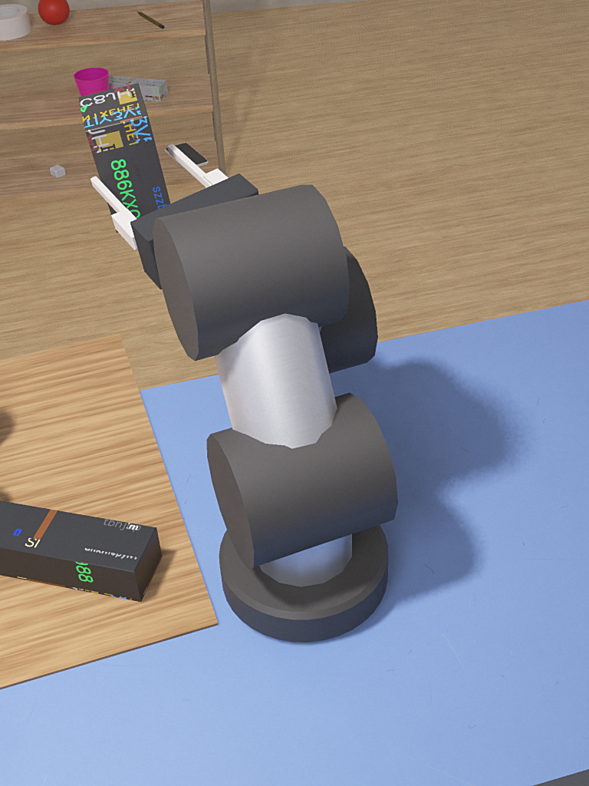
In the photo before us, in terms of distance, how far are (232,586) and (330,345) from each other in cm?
19.9

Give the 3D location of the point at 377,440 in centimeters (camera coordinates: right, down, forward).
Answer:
(5.8, 3.3, 68.4)

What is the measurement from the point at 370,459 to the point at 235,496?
0.10 metres

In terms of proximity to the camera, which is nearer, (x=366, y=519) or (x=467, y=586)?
(x=366, y=519)

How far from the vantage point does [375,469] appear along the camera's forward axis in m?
0.68

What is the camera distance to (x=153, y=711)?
698 mm

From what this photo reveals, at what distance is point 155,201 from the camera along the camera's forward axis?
1.01 meters

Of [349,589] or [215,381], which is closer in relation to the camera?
[349,589]

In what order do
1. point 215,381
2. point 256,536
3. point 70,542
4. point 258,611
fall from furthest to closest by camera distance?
point 215,381 → point 70,542 → point 258,611 → point 256,536

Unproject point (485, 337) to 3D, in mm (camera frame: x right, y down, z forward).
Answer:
(198, -58, 1022)

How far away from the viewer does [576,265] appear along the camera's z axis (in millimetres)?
2239

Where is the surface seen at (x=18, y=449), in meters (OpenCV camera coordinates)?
(-0.257, 0.052, 0.914)

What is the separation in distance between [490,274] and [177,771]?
172.8 cm

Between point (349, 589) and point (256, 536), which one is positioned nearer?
point (256, 536)

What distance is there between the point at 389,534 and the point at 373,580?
0.09 metres

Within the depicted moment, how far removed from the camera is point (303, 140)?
279.6cm

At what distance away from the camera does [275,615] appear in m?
0.72

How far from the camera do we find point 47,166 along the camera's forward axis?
269.7 cm

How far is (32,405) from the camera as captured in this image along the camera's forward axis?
96.2cm

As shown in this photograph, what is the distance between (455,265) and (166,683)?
1686 millimetres

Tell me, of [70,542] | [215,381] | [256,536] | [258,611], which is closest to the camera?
[256,536]

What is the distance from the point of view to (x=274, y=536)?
667 millimetres

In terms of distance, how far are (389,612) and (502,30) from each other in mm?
3069
